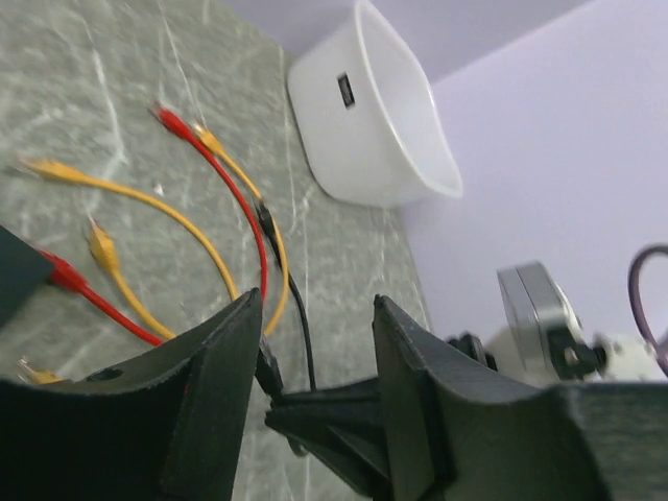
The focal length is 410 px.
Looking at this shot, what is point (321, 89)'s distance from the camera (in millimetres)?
565

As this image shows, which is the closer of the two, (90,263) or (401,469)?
(401,469)

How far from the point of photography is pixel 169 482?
0.07 meters

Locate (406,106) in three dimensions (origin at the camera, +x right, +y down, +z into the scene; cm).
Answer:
(14.8, -29.3, 81.8)

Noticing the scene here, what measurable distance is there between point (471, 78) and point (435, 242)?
0.35 m

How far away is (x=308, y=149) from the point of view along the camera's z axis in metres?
0.59

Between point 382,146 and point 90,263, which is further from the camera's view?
point 382,146

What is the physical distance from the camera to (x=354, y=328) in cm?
56.8

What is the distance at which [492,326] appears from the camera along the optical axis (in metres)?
0.81

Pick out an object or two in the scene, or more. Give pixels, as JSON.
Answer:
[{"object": "box", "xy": [15, 278]}]

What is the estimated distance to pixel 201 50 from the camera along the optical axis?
468 millimetres

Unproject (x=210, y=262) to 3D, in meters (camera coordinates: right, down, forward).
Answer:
(-0.115, 0.009, 0.383)

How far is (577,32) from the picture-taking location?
740mm

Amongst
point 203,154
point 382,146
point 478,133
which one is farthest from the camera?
point 478,133

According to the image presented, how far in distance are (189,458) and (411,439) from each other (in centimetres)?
4.2

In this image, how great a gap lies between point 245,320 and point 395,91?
77.8 centimetres

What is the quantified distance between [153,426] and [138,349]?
0.880 ft

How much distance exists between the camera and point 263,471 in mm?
360
